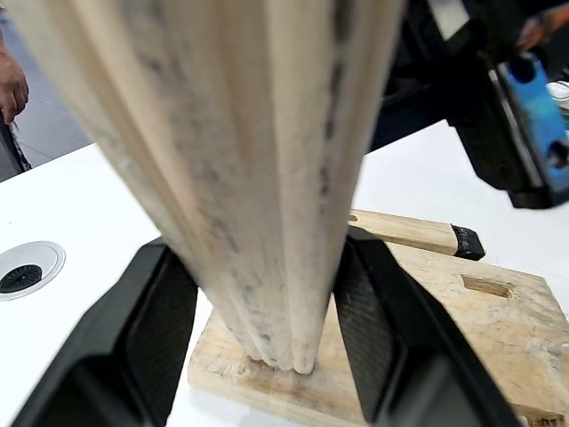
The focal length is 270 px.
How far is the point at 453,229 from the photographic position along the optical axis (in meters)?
0.26

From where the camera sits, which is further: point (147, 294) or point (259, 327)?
point (259, 327)

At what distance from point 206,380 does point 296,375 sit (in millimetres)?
44

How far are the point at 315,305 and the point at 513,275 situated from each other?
199 millimetres

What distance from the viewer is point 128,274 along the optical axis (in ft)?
0.20

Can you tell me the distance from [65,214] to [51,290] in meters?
0.09

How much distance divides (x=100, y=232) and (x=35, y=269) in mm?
52

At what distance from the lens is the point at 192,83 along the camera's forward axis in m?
0.04

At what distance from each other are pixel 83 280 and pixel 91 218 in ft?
0.25

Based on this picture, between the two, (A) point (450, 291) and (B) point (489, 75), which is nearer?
(B) point (489, 75)

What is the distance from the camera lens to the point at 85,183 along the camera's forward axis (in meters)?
0.29

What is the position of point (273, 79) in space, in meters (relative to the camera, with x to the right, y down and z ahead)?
(-0.002, -0.021, 0.038)

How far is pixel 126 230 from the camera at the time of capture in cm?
24.4

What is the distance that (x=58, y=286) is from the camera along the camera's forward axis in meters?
0.20

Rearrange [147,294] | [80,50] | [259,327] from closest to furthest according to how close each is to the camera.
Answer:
[80,50]
[147,294]
[259,327]

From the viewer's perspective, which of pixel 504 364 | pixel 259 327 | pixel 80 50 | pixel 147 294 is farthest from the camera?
pixel 504 364

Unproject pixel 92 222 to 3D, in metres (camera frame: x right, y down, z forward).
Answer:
(-0.176, -0.003, 0.247)

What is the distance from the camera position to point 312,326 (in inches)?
3.26

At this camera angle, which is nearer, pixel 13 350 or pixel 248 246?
pixel 248 246

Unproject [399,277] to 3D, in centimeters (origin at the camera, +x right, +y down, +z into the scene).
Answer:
(2.6, 1.2, 6.1)

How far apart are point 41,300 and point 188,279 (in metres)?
0.19

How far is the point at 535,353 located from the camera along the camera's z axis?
150 millimetres

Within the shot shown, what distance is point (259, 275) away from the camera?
0.07 m
